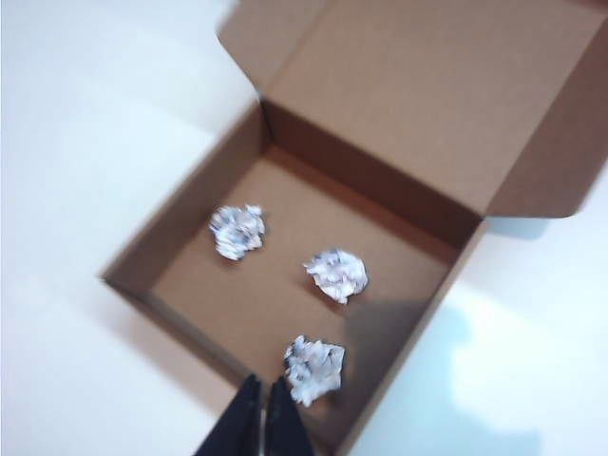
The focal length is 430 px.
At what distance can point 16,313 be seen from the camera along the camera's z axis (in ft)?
1.215

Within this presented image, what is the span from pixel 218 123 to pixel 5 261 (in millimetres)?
231

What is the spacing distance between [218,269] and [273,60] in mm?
178

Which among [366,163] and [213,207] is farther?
[213,207]

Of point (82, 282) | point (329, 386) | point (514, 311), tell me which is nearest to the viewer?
point (329, 386)

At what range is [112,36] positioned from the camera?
0.478 meters

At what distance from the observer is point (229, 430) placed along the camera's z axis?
0.079 metres

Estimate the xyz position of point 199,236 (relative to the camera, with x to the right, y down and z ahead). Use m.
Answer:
(-0.097, 0.008, 0.377)

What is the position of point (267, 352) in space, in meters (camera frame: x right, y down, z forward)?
(-0.033, 0.098, 0.335)

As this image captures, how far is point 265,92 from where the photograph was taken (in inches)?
13.83

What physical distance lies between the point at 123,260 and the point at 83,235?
105mm

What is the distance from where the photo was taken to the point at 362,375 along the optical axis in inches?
12.68

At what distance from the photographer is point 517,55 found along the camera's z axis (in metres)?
0.319

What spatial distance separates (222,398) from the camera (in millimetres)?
329

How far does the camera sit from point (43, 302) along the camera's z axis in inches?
14.64

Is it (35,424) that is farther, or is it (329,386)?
(35,424)

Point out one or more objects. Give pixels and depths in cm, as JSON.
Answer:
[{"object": "box", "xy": [205, 228], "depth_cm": 38.0}]

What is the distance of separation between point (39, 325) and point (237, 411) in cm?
35.6
